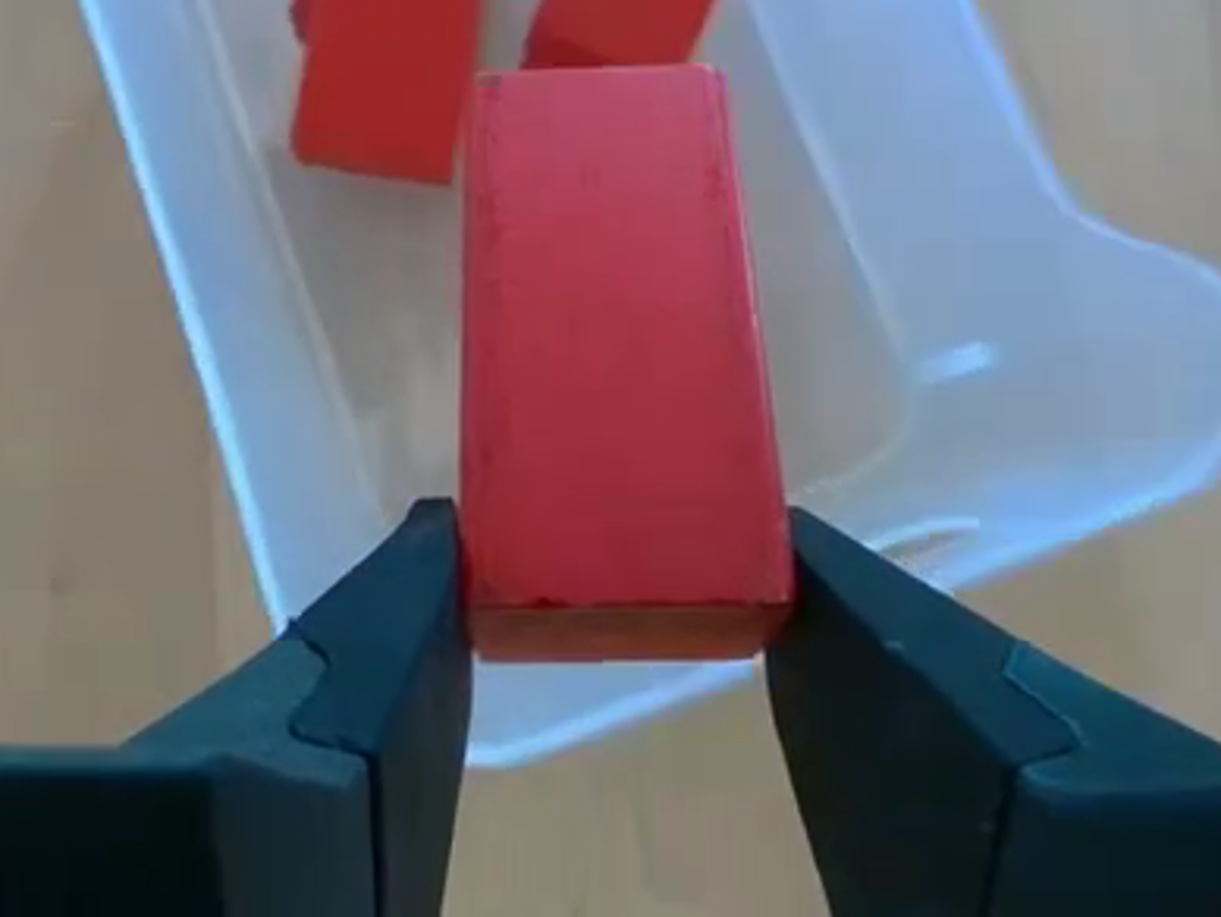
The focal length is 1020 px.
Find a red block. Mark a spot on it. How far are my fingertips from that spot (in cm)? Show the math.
Where the fingertips would meet: pixel (604, 540), depth ≈ 11.0 cm
Red block: pixel (623, 519), depth ≈ 9.1 cm
Forward = object depth − fingertip depth = 9.1 − 11.0 = -1.9 cm
Right of the fingertips ≈ 0.0 cm
Down from the fingertips ≈ -0.5 cm
Total distance = √(forward² + right² + down²) = √((-1.9)² + 0.0² + (-0.5)²) = 2.0 cm
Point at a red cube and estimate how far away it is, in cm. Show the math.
Location: (387, 73)
Opposite edges: (319, 3), (474, 29)
Apparent span = √((474 − 319)² + (29 − 3)²) = 157 px
True span ≈ 3.0 cm
Distance = focal length × true span ÷ apparent span = 1020 × 3.0 ÷ 157 = 19.5 cm
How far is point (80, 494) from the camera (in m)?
0.207
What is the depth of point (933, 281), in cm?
22.4
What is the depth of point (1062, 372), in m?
0.223
